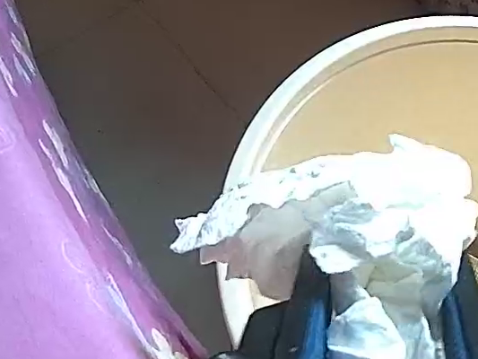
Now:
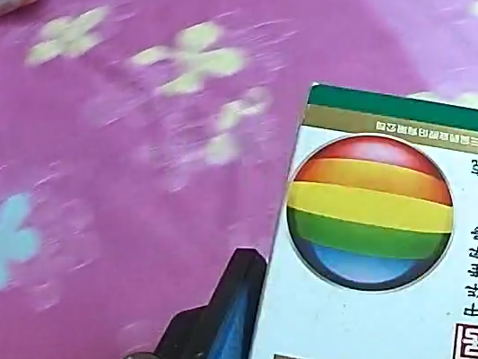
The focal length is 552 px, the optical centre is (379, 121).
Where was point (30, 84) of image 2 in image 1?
out of view
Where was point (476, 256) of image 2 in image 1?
out of view
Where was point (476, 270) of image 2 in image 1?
out of view
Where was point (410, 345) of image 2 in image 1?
out of view
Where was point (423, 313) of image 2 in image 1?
out of view
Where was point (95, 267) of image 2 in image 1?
out of view
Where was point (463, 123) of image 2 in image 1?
out of view
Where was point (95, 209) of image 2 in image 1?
out of view
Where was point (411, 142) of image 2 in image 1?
out of view
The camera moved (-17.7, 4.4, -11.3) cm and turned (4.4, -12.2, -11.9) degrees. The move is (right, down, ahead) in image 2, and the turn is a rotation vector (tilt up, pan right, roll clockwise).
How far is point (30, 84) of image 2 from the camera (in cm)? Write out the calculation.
Match in image 1: out of view, so can't triangulate
Depth ~ 22.1 cm
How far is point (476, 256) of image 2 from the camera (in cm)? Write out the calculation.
Match in image 1: out of view, so can't triangulate
Depth ~ 10.5 cm
